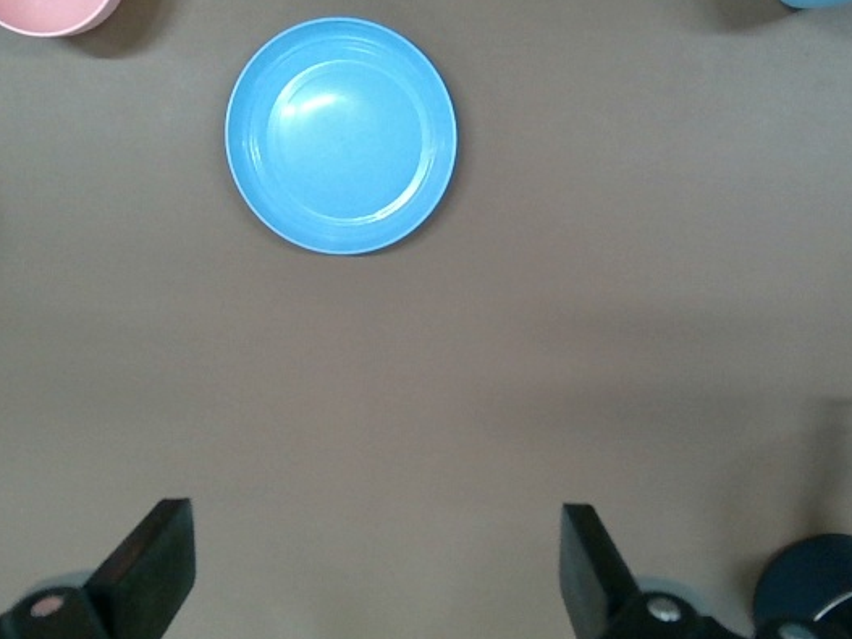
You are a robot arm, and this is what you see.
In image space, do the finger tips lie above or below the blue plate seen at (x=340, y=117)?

The finger tips appear below the blue plate seen at (x=340, y=117) in the photo.

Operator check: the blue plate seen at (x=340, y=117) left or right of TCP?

Pretty sure it's left.

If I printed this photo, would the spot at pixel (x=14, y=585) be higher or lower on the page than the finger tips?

The spot at pixel (x=14, y=585) is lower in the photo.

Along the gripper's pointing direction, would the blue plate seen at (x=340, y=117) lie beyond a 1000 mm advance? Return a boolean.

false

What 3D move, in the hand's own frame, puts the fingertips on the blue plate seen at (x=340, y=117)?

Move the gripper 59 mm to the left, 166 mm up and 410 mm forward.

